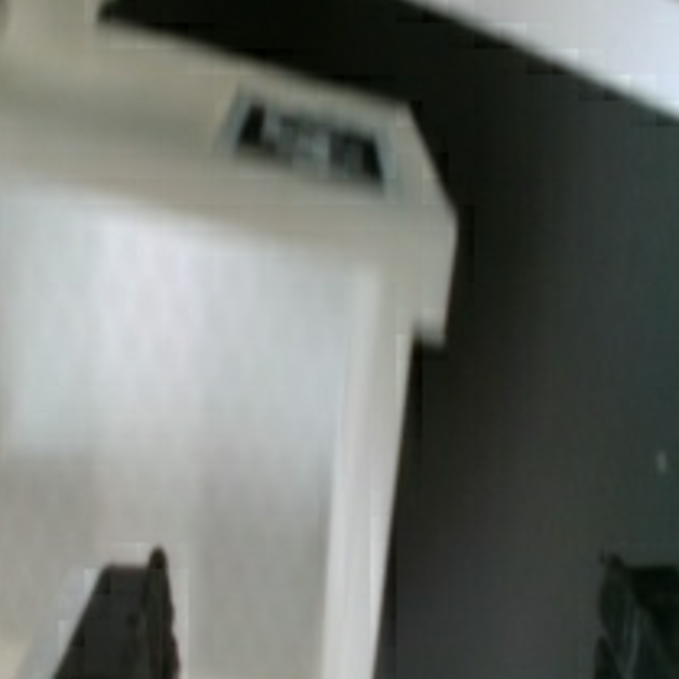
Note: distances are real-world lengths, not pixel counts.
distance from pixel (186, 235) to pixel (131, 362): 2.0cm
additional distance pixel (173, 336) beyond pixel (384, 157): 2.8cm
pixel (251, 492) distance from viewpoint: 11.6cm
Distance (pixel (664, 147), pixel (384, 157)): 6.5cm
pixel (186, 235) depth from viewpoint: 10.3cm
